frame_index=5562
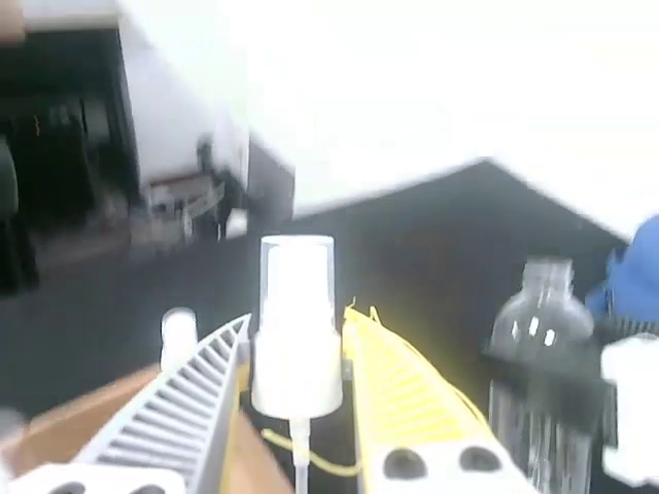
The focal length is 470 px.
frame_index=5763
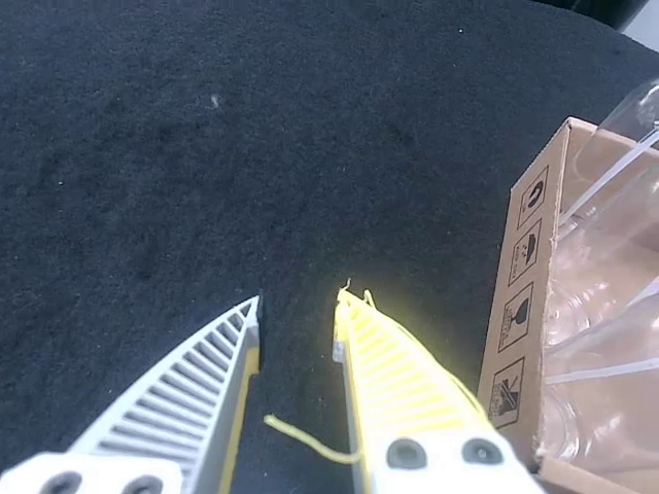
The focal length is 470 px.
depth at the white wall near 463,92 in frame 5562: 28 in
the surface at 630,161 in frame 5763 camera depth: 8 in
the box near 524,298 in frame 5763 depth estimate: 7 in
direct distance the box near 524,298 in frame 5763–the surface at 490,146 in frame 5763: 5 in
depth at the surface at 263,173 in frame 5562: 53 in
